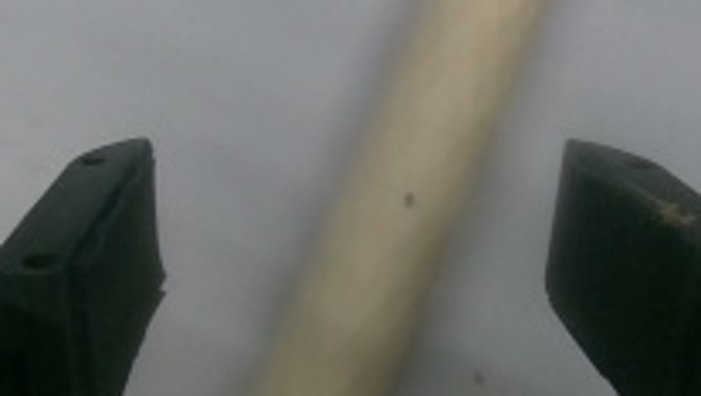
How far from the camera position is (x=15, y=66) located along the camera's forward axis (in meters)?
0.142

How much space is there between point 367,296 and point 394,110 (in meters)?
0.036

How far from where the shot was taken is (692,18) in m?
0.163

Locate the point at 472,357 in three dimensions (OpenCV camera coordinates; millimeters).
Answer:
(22, 29, 137)

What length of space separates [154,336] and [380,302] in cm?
4.1

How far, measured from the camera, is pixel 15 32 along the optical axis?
14.4cm

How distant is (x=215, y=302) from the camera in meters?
0.134

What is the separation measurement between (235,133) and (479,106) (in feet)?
0.154

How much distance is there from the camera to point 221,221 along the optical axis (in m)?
0.138

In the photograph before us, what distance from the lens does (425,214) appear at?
13.3 centimetres

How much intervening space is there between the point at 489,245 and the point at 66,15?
9.7 cm

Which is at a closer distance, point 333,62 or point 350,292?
point 350,292

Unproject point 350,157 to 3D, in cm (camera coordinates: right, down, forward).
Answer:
(0.0, -0.8, 14.4)

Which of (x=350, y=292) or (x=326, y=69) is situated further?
(x=326, y=69)

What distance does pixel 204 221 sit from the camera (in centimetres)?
13.8

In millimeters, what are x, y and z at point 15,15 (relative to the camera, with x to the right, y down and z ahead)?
(-69, -38, 145)

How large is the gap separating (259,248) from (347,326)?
2.3 cm

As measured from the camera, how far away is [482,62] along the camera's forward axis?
0.465 ft

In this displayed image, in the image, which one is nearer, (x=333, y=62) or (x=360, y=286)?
(x=360, y=286)

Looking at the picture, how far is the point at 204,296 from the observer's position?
5.27 inches
